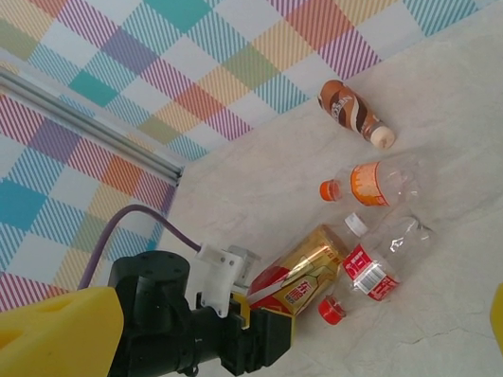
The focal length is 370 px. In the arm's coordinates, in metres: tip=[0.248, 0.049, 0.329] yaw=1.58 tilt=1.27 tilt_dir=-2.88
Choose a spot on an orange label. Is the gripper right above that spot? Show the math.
Orange label: pixel (365, 185)
Where the gripper would land: below the picture
Offset right in the picture ≈ -0.115 m
Offset up in the picture ≈ 0.253 m
Picture right, in the arm's axes = (cos(yaw), sin(yaw)) = (cos(1.58), sin(1.58)) = (-0.009, 1.000)
Picture up, in the arm's axes = (-sin(yaw), cos(yaw)) = (-1.000, -0.009)
Move = offset right * picture right + offset up * picture up = -0.115 * (-0.009, 1.000) + 0.253 * (-1.000, -0.009) = (-0.252, -0.117) m
New position = tip + move = (0.248, 0.049) + (-0.252, -0.117) = (-0.004, -0.068) m
Distance to move = sqrt((-0.252)^2 + (-0.117)^2) = 0.278 m
Lined up (within 0.02 m)? 0.278 >= 0.02, so no
